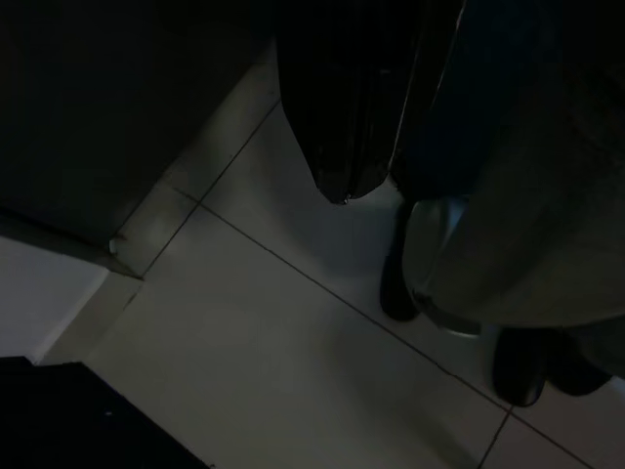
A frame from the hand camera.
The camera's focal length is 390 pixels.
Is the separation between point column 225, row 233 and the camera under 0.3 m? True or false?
False
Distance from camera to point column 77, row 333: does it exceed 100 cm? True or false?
False
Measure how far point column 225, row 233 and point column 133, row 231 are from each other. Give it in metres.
Best guess: 0.145 m.
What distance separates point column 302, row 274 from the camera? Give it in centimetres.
About 58.2 cm.
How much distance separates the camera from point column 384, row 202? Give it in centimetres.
The depth is 57.9 cm.
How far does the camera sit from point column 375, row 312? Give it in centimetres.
Maybe 56.0 cm.
